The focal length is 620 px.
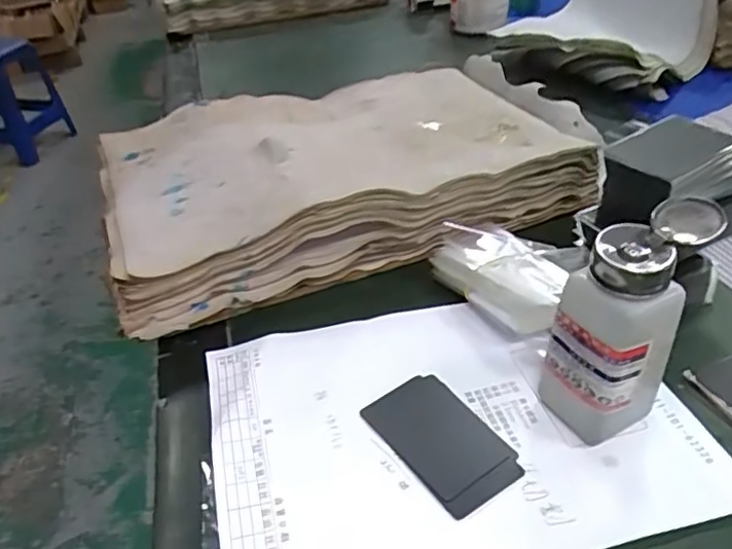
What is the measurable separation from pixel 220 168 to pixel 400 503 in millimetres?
319

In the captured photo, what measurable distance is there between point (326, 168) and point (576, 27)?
80.2cm

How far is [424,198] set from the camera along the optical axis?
50.6 cm

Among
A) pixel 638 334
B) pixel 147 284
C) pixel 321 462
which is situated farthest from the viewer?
pixel 147 284

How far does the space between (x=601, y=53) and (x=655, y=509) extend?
1.998ft

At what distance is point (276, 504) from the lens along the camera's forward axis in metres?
0.350

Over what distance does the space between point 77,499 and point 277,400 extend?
107.6cm

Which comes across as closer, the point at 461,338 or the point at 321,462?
the point at 321,462

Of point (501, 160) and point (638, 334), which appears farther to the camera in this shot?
point (501, 160)

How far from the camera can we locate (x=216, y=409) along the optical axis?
406 millimetres

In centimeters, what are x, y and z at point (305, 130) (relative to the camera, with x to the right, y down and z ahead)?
(-5.9, -14.2, 60.4)

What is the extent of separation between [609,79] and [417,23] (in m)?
0.542

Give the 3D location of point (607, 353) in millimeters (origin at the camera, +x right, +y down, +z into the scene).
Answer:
(131, 43, 341)

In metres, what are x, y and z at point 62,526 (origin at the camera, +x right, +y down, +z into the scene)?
(-0.597, 0.496, 1.191)

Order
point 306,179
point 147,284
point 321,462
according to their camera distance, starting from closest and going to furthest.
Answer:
1. point 321,462
2. point 147,284
3. point 306,179

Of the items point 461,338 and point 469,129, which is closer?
point 461,338

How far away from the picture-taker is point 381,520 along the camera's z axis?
1.129 feet

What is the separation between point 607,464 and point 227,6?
109.2 centimetres

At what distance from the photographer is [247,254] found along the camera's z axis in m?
0.466

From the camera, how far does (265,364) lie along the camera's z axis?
0.437m

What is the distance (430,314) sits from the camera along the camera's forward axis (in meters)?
0.481

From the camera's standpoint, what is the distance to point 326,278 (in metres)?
0.508

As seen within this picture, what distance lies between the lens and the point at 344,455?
382mm
